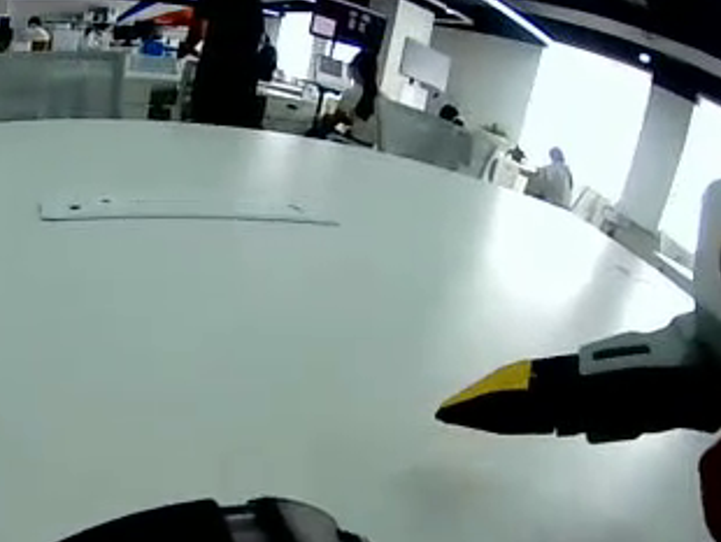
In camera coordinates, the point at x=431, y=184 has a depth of 103cm.
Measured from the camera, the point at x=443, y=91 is 446cm away.
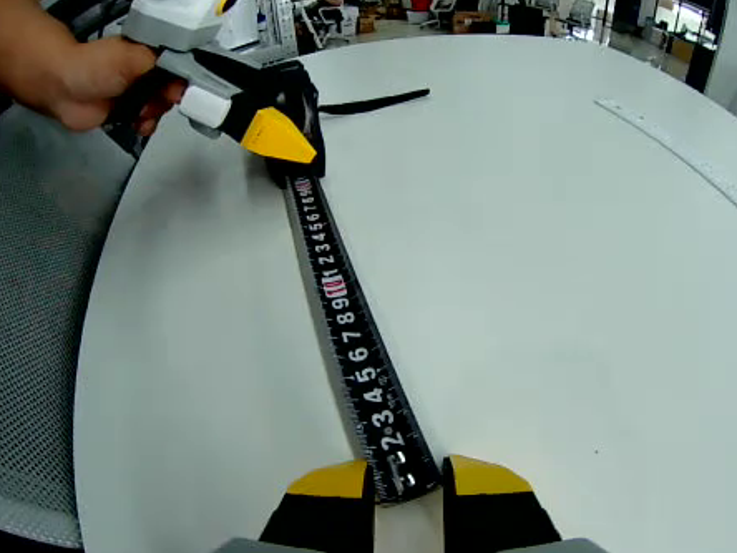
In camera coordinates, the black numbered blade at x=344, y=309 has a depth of 16cm.
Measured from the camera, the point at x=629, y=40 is 333cm away.
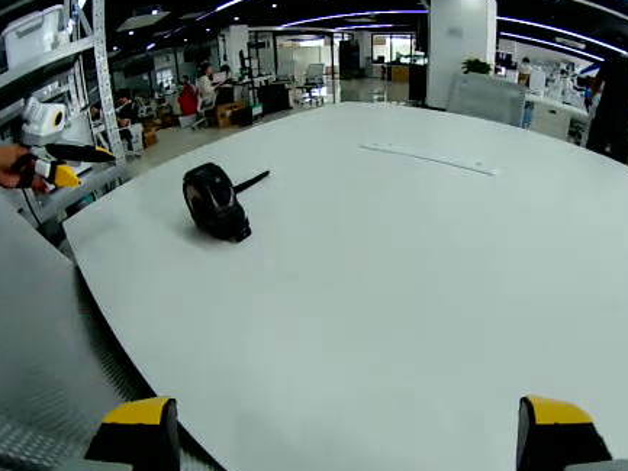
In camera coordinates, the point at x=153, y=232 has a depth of 42cm.
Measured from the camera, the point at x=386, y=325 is 24cm away.
